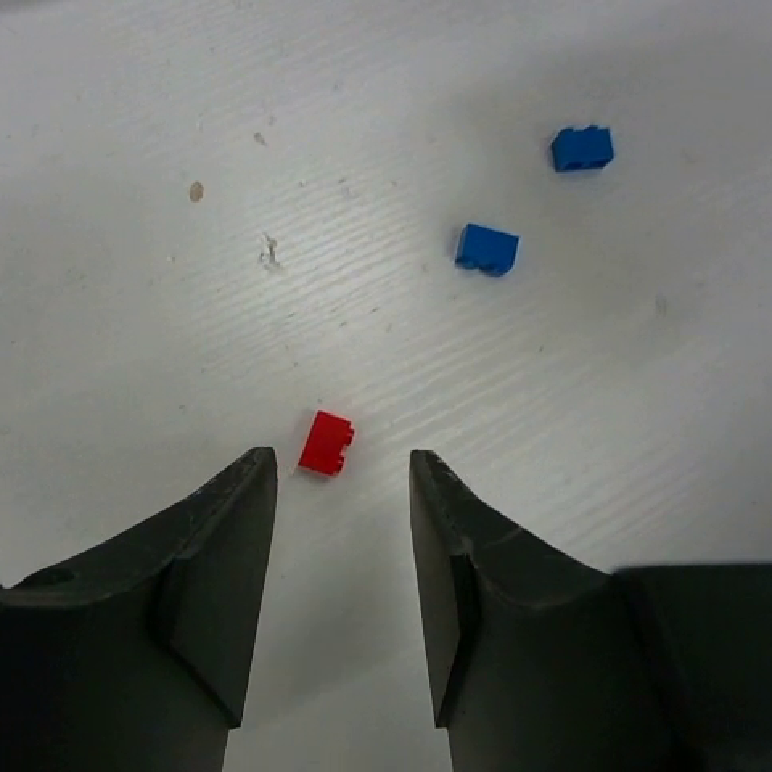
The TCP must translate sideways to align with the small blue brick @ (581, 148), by 6.8 cm to the right.
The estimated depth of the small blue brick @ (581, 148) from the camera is 18.7 cm.
